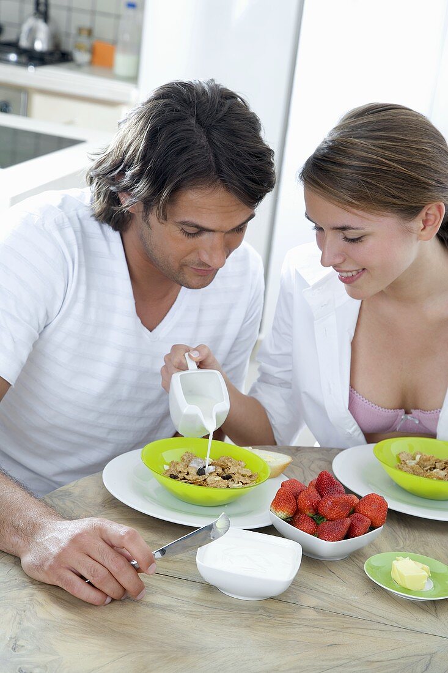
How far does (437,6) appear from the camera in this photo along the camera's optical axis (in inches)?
108

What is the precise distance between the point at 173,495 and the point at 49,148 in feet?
5.10

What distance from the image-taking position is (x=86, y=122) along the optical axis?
4031 mm

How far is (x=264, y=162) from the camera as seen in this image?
4.72 ft

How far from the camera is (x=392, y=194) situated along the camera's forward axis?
4.46 feet

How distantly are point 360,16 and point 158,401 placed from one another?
1961 mm

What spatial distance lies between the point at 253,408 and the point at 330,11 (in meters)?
1.95

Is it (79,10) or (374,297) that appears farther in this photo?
(79,10)

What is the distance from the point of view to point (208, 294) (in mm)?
1668

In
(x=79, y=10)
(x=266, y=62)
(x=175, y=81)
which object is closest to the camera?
(x=175, y=81)

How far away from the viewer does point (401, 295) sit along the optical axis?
162 cm

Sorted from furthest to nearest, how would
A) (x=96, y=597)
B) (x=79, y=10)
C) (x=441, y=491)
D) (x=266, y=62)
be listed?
(x=79, y=10) > (x=266, y=62) > (x=441, y=491) > (x=96, y=597)

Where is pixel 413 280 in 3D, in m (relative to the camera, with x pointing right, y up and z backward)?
(0.40, 0.12, -1.57)

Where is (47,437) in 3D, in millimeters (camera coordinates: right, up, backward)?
(-365, -209, -1562)

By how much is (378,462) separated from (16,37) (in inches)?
162

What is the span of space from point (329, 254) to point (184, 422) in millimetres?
438

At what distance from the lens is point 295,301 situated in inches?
67.1

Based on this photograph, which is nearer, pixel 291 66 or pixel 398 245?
pixel 398 245

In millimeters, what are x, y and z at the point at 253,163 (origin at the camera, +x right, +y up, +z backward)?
(55, 323, -1408)

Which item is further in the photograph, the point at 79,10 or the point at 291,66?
the point at 79,10

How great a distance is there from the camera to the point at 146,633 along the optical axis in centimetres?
88

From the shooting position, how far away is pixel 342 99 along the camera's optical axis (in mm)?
3025

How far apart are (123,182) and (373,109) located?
19.7 inches
